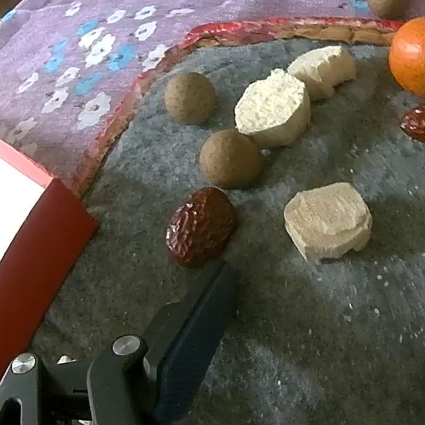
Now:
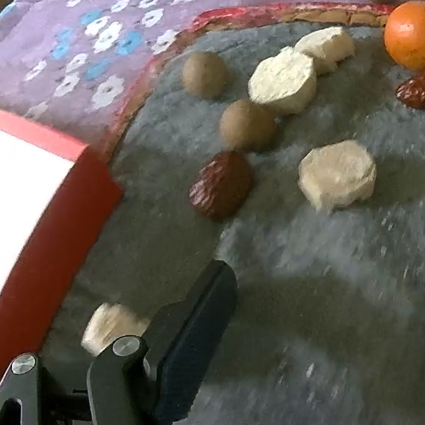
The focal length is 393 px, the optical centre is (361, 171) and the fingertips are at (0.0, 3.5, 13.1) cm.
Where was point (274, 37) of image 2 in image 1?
[269, 55]
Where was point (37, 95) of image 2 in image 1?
[27, 109]
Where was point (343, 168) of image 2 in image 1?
[333, 216]
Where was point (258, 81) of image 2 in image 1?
[245, 107]
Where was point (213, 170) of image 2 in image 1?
[190, 212]
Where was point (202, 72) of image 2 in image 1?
[186, 95]
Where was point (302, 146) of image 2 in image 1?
[290, 186]
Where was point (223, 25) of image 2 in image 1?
[217, 41]
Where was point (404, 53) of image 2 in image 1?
[411, 78]
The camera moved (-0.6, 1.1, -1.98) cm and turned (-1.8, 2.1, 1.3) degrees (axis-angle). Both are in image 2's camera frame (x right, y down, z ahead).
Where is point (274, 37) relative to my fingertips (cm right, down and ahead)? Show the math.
Match in image 1: (269, 55)
Lens distortion: noticeable, but triangulation still works here
Corrected for the turn = (269, 55) rotated by (1.8, -2.1, -1.3) degrees = (250, 43)
Parallax in x = 250 − 274 = -24 px
Pixels from centre = 250 − 361 = -111 px
Depth = (focal length × move right − pixels from centre × move ahead) ÷ parallax = (393 × (-0.6) − (-111) × (-1.98)) ÷ (-24) = (-235.8 − 219.78) ÷ (-24) = -455.58 ÷ (-24) = 19.0 cm
Right of the camera ≈ -4.5 cm
Down from the camera ≈ -6.9 cm
From the fingertips = (right, down, depth) − fingertips = (-4.5, -6.9, 19.0) − (0.0, 3.5, 13.1) = (-4.5, -10.4, 5.9) cm
Between the fingers? no
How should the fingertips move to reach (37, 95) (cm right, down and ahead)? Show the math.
Match in image 1: (27, 109)
Lens distortion: too large to triangulate
Depth ≈ 19.6 cm
Right of the camera ≈ -22.1 cm
Down from the camera ≈ -5.2 cm
From the fingertips = (right, down, depth) − fingertips = (-22.1, -5.2, 19.6) − (0.0, 3.5, 13.1) = (-22.1, -8.7, 6.5) cm
Between the fingers? no
